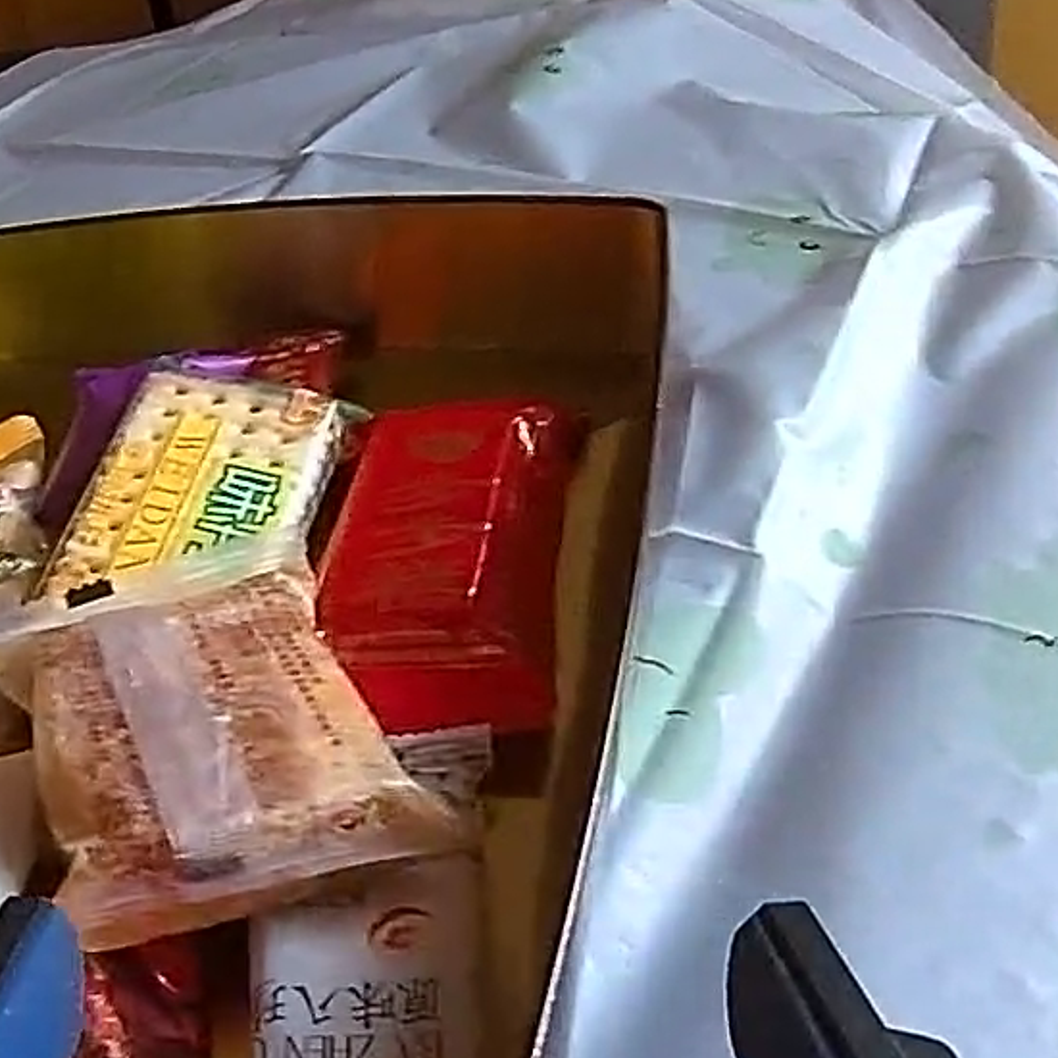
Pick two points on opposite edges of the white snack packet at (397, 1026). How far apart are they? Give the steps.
True size ≈ 3.7 cm
Edge pixels: (254, 1028), (481, 1025)
Size in the image = √((481 - 254)² + (1028 - 1025)²) = 227 px
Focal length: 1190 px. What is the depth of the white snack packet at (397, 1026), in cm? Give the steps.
Distance = focal length × true size / size in the image = 1190 × 3.7 / 227 = 19.4 cm
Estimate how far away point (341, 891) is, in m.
0.20
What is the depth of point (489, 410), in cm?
29.3
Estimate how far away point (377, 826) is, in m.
0.19
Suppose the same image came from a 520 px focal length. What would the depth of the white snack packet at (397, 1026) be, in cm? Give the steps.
Distance = focal length × true size / size in the image = 520 × 3.7 / 227 = 8.5 cm
